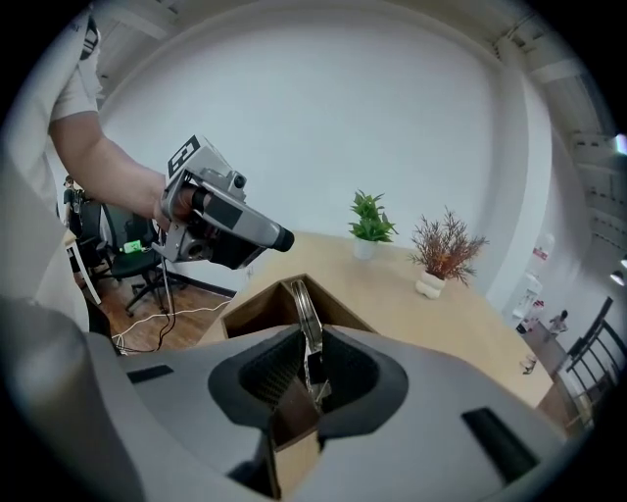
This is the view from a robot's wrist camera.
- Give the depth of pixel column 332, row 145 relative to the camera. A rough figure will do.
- 72 centimeters from the camera.
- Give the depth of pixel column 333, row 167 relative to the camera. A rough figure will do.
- 77 centimeters from the camera.
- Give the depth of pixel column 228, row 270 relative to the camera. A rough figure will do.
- 116 centimeters from the camera.
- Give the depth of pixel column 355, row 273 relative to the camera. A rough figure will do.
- 53 centimeters from the camera.
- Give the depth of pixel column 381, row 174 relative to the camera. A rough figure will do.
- 75 centimeters from the camera.
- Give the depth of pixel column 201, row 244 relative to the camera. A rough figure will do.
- 15 centimeters from the camera.
